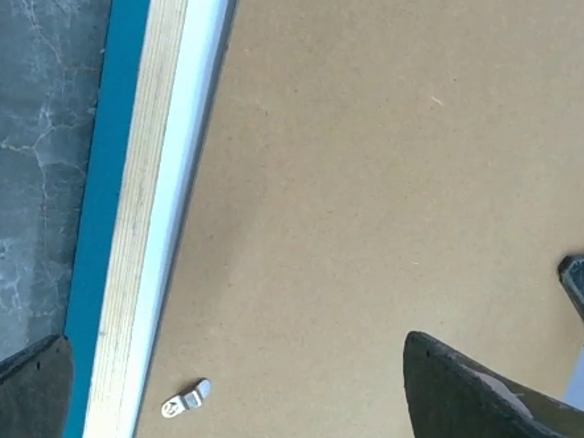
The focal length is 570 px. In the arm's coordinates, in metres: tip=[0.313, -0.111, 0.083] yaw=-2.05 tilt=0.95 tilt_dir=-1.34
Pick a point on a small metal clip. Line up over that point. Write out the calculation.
Small metal clip: at (181, 403)
Where the gripper would land: (102, 293)
Gap right in the image ≈ 0.027 m
Gap up in the image ≈ -0.052 m
Image right, in the arm's axes = (cos(yaw), sin(yaw)) = (cos(-2.05), sin(-2.05)) = (-0.461, -0.887)
Image up, in the arm's axes = (-sin(yaw), cos(yaw)) = (0.887, -0.461)
Move = gap right · image right + gap up · image up = 0.027 · (-0.461, -0.887) + (-0.052) · (0.887, -0.461) = (-0.059, 0.000) m
Goal = tip + move = (0.313, -0.111) + (-0.059, 0.000) = (0.254, -0.111) m
Distance to move = √((-0.059)² + 0.000²) = 0.059 m
Lined up before the move (within 0.02 m)? 0.059 ≥ 0.02, so no
